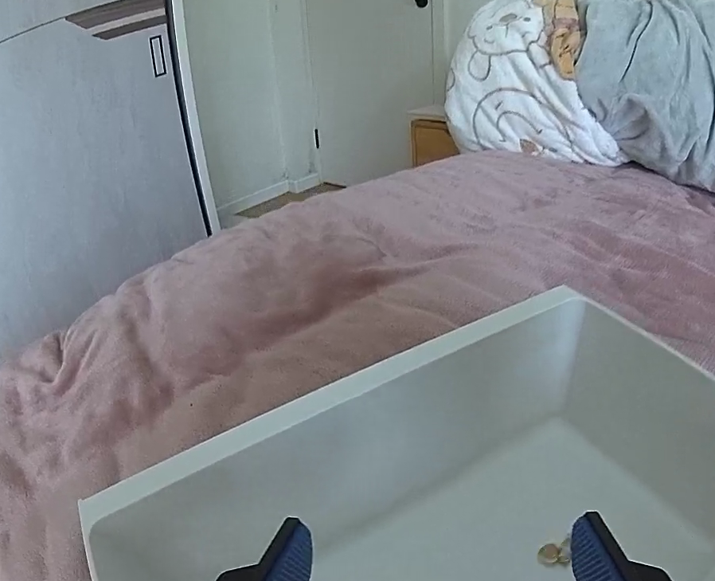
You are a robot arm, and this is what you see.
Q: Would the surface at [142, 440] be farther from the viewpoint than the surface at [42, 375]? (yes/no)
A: No.
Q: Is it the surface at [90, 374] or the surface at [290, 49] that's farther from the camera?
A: The surface at [290, 49].
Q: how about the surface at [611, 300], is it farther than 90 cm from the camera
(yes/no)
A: No.
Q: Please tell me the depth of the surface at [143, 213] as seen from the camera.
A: 154.6 cm.
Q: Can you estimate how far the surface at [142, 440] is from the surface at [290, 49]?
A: 243.4 cm.
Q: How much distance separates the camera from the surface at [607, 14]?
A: 74.0 cm.
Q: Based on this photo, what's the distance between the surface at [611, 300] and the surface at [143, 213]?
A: 149.8 cm.
